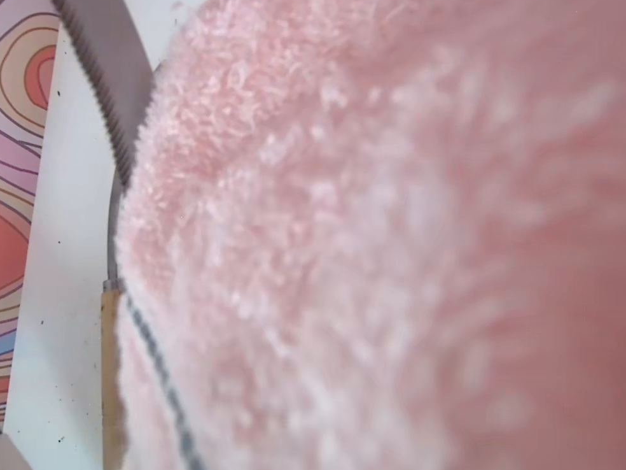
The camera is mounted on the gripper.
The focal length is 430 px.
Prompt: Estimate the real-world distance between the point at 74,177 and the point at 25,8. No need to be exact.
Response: around 31 centimeters

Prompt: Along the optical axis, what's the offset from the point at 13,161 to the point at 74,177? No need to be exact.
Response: around -13 centimeters

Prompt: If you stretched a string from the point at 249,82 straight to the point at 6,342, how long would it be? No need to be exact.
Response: around 72 centimeters

